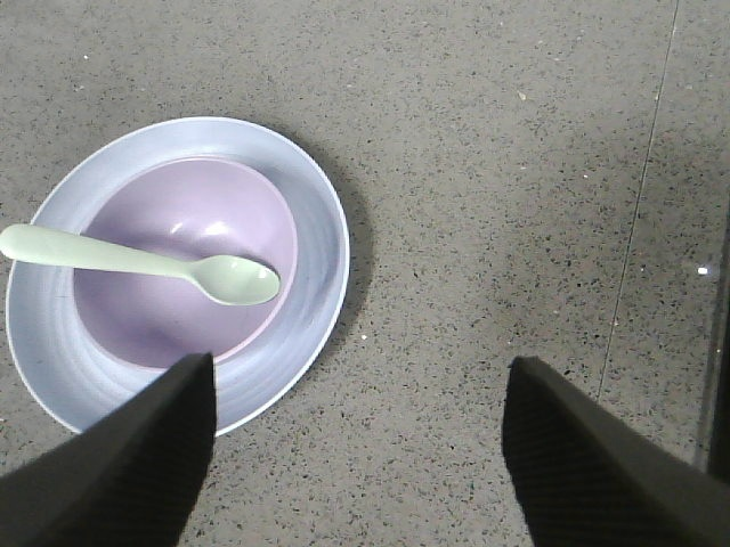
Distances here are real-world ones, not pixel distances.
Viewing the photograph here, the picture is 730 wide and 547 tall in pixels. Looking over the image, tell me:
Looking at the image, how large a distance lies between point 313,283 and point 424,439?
0.389ft

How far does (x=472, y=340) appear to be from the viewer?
0.351 m

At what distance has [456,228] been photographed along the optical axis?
38.3 cm

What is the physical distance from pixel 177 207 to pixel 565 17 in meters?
0.332

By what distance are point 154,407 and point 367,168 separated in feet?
1.094

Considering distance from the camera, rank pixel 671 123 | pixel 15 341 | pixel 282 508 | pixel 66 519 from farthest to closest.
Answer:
pixel 671 123 → pixel 15 341 → pixel 282 508 → pixel 66 519

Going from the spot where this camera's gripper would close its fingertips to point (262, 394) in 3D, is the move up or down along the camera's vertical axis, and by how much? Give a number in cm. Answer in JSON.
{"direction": "down", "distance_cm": 5.2}

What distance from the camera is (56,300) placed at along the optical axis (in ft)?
1.246

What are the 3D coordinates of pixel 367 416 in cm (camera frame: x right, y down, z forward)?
(0.1, 9.8, 34.0)

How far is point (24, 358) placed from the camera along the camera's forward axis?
34.6 centimetres

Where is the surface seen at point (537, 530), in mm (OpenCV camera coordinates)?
(31, 50, 103)

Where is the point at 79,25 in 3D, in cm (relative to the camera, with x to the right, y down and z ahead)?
(-25.9, -20.8, 51.1)

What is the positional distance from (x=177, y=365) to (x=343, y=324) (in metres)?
0.259

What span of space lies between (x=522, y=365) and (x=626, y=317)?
267 millimetres

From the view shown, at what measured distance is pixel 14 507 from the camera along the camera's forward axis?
0.208 feet

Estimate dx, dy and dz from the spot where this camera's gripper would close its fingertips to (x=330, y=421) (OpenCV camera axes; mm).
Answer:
(-22, 71, 221)

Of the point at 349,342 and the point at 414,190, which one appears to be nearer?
the point at 349,342

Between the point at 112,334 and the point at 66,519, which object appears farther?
the point at 112,334

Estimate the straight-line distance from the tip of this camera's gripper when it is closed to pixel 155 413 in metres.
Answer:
0.046

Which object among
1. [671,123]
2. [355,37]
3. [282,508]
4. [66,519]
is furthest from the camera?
[355,37]

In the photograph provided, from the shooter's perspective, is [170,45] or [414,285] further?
[170,45]

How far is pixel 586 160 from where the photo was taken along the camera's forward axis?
0.393m

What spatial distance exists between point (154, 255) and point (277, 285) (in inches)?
2.96

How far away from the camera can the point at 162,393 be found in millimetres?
95

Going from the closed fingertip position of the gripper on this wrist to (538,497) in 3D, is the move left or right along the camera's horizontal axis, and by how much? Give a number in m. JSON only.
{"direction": "right", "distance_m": 0.031}

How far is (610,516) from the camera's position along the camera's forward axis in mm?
77

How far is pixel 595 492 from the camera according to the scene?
0.082 meters
